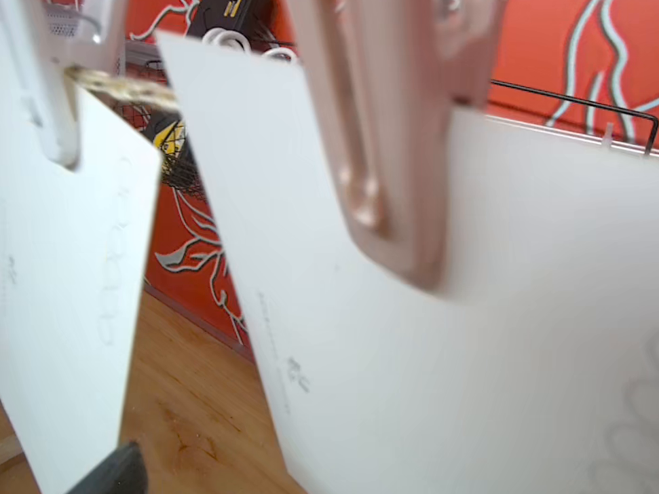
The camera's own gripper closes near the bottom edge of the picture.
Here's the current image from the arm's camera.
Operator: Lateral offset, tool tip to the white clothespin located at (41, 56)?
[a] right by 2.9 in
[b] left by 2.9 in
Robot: b
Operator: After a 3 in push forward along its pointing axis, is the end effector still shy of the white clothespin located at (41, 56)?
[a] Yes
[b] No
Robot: b
